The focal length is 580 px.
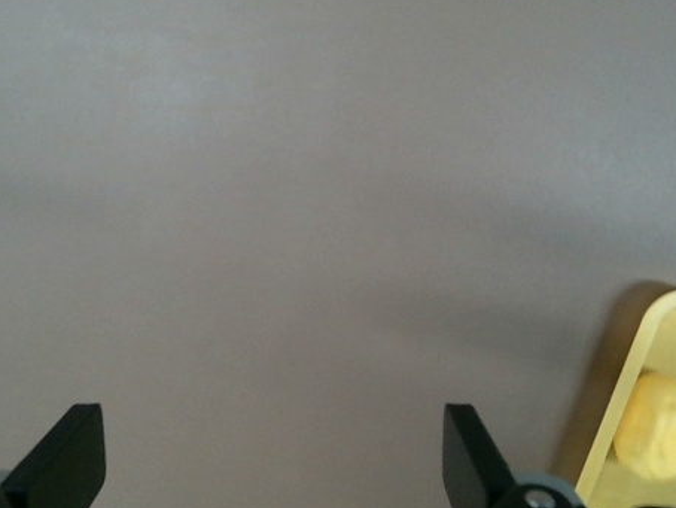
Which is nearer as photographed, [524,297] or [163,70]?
[163,70]

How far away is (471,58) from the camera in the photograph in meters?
0.48

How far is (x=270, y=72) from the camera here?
0.48m

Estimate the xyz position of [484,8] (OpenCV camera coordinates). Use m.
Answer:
(0.121, -0.203, 0.469)

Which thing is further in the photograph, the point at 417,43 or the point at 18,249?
the point at 18,249

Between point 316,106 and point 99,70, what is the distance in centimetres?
19.2

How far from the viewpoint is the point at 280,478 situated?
21.69 inches

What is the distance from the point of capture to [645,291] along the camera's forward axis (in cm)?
51.2

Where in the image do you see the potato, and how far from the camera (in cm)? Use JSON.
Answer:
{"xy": [657, 423], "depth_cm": 49.9}

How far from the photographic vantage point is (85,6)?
1.549 ft

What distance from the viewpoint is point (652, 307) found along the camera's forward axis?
498 millimetres

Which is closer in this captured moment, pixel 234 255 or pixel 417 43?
pixel 417 43

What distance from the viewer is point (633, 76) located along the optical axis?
47.8 cm

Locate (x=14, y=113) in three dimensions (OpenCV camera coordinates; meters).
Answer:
(-0.287, -0.124, 0.491)

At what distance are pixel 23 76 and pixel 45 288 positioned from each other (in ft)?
0.63

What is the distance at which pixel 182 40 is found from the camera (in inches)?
18.79

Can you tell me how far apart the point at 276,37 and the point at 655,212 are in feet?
1.16

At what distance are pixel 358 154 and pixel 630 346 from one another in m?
0.29
